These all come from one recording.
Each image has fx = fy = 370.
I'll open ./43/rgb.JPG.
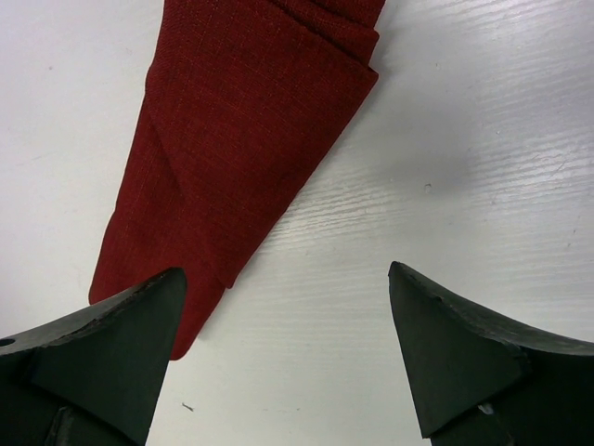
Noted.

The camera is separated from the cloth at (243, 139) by 0.171 meters.
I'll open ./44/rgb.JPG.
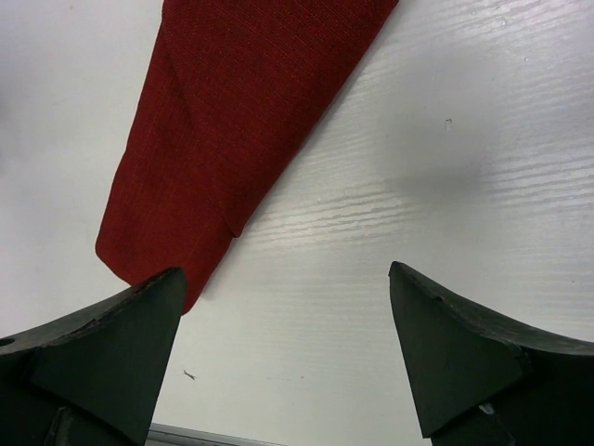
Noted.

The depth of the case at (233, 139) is 0.183 meters.
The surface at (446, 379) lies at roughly 0.093 meters from the camera.
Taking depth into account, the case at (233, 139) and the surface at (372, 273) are 0.109 meters apart.
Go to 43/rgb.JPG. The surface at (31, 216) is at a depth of 0.288 meters.
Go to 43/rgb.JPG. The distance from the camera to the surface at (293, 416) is 0.288 meters.
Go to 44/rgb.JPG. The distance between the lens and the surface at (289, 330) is 0.258 meters.
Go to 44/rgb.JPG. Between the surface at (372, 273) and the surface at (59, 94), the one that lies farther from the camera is the surface at (59, 94).
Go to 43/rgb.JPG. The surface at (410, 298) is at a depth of 0.122 meters.
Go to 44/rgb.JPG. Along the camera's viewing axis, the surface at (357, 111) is 0.183 meters out.
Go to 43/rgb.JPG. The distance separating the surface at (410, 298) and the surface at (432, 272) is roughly 0.084 meters.
